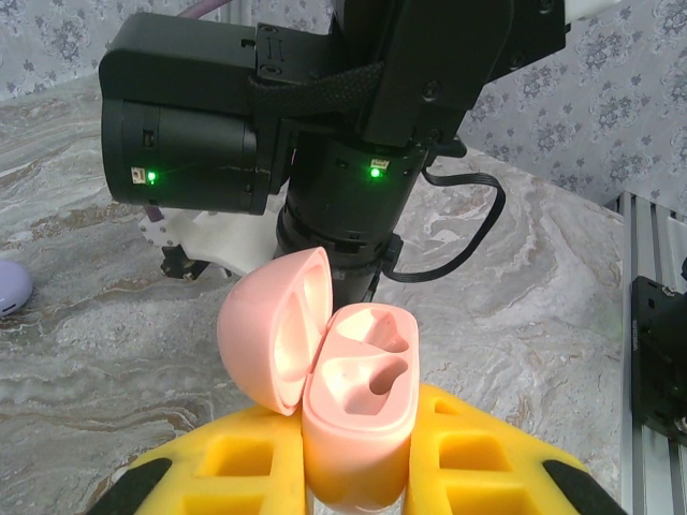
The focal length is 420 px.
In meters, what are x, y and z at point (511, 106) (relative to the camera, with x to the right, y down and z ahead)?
(0.253, -0.235, 0.650)

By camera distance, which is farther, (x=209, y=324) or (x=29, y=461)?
(x=209, y=324)

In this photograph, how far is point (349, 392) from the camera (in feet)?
0.264

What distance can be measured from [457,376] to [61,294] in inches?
12.65

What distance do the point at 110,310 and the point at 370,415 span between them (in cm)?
31.5

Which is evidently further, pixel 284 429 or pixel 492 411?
pixel 492 411

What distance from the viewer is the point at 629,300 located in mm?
461

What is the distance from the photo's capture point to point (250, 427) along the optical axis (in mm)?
71

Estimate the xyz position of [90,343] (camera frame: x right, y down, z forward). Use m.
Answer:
(-0.186, 0.062, 0.301)

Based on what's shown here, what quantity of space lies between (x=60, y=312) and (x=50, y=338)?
0.023 metres

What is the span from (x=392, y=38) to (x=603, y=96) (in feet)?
1.995

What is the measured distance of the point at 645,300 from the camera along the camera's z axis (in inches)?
17.87

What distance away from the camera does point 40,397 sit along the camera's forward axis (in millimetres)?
269

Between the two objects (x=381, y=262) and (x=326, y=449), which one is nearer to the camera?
(x=326, y=449)

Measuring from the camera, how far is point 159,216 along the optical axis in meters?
0.230

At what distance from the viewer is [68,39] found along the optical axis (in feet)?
1.769

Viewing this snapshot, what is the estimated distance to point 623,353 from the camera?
40.4cm
